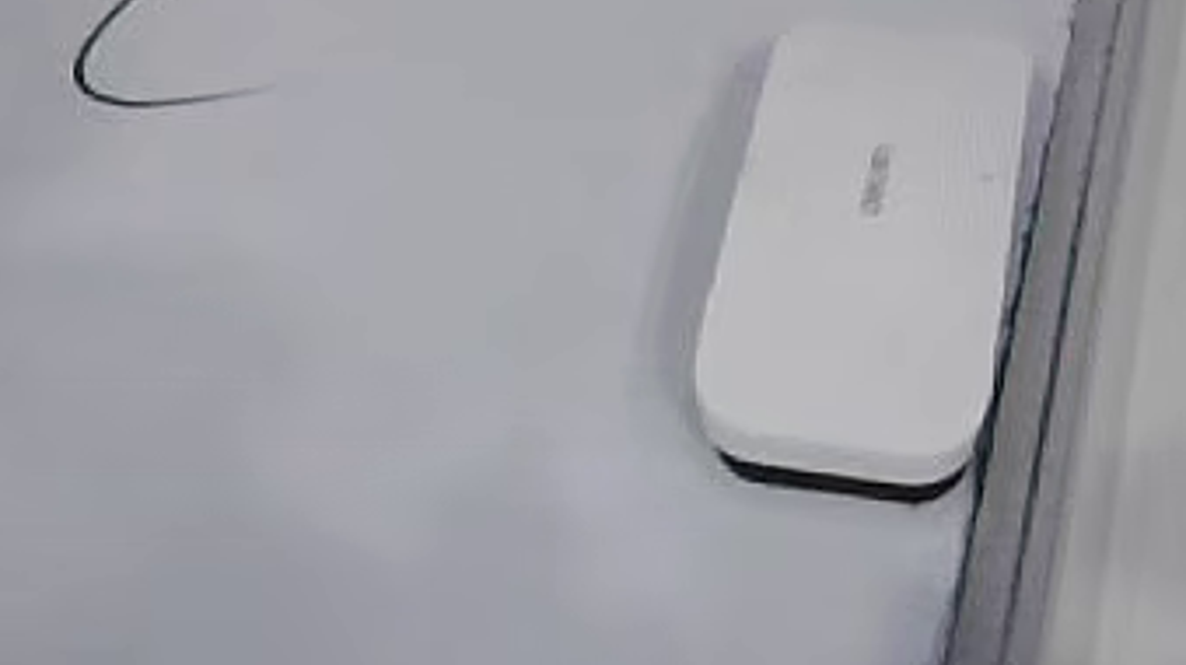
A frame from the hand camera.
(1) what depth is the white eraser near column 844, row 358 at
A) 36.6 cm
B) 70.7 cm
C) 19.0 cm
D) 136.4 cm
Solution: A)
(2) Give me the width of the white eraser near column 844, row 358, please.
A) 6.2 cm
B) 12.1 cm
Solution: A)
